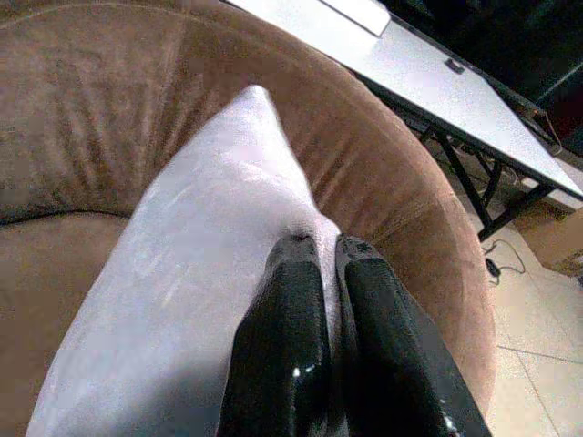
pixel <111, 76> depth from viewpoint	52.9 cm
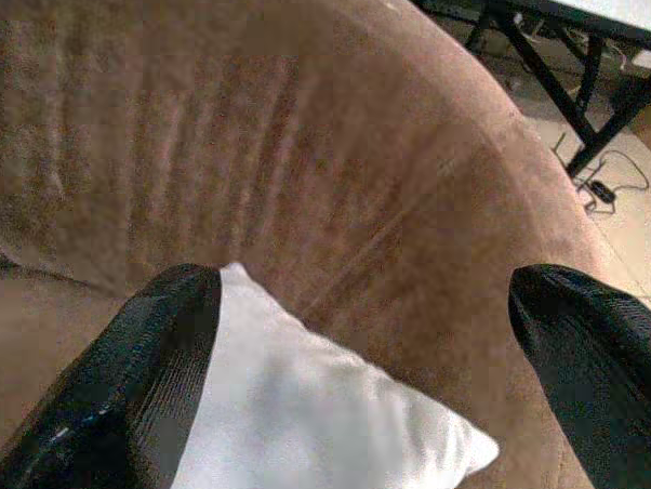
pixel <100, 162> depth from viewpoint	41.4 cm
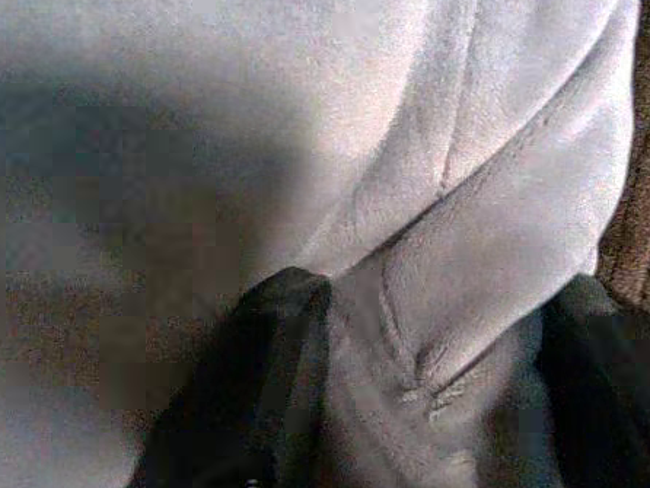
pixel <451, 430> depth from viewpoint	8.7 cm
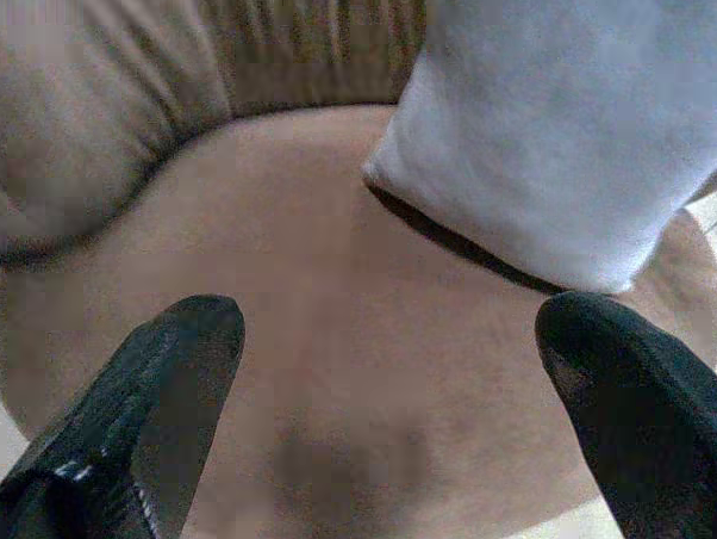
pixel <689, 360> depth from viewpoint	7.2 cm
